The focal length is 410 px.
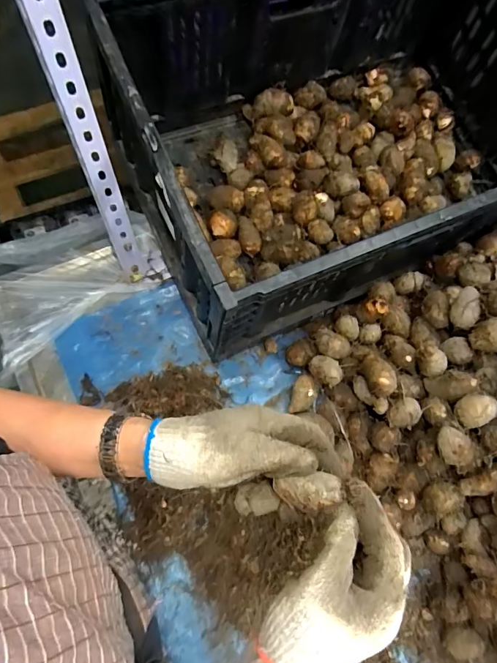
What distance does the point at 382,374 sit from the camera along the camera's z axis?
51.1 cm

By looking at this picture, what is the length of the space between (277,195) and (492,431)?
460 millimetres

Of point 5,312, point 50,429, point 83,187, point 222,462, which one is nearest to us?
point 222,462

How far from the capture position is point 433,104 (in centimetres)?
76.1

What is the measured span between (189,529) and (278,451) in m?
0.268

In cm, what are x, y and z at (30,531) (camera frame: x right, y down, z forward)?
(-12.8, 11.9, 23.1)

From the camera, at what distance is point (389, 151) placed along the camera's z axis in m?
0.731

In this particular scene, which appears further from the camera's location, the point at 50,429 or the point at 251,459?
the point at 50,429

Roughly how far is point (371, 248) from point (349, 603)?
340 millimetres

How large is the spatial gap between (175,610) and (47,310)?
0.451 metres

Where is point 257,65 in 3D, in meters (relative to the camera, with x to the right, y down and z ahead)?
(0.013, -0.408, 0.691)

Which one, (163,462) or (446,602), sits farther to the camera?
(446,602)

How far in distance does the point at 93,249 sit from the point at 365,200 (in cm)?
44.0

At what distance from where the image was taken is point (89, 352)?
2.051 ft

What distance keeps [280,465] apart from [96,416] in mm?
158

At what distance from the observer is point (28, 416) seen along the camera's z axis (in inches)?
13.20

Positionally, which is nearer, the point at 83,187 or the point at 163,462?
the point at 163,462

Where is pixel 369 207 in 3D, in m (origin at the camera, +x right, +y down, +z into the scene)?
(0.191, -0.191, 0.681)

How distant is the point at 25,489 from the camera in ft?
0.822

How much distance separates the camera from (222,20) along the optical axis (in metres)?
0.573

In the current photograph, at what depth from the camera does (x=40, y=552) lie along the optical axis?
225 millimetres

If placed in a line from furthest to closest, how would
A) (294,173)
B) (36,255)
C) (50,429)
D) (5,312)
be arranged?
(36,255) > (294,173) > (5,312) > (50,429)

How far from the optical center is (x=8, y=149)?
2.264 metres
